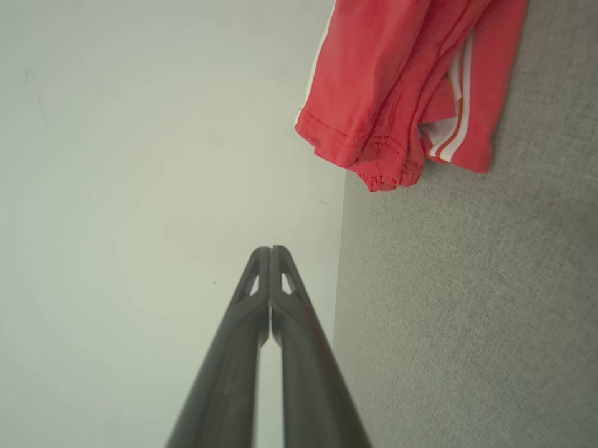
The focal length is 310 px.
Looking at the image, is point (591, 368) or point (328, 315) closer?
point (591, 368)

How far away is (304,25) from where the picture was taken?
1.741 ft

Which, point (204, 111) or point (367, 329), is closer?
point (367, 329)

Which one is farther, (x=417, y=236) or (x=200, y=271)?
(x=200, y=271)

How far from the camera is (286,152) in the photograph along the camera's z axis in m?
0.593

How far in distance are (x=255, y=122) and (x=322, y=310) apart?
42.8 centimetres

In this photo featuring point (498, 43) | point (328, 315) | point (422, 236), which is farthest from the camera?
point (328, 315)

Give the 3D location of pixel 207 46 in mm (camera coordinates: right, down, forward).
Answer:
(-156, -301, 532)

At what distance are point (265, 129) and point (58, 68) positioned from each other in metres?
0.383

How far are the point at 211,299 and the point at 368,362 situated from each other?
41.8cm

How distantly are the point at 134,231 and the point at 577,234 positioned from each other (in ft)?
2.205

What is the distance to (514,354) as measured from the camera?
158 millimetres

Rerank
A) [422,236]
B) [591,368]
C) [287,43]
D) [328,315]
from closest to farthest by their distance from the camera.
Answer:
[591,368]
[422,236]
[287,43]
[328,315]

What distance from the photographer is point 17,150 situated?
1.864ft

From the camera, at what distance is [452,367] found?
207 millimetres

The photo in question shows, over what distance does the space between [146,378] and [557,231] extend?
87.1 cm

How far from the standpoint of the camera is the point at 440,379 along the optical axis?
8.67 inches

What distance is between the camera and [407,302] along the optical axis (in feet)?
0.914

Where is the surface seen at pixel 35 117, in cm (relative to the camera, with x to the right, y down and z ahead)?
(-49.5, -20.1, 55.3)

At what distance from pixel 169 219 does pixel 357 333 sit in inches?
16.98

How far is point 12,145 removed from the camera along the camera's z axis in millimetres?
565

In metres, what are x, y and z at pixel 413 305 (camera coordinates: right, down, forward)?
(0.099, 0.071, 0.266)

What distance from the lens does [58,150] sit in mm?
572
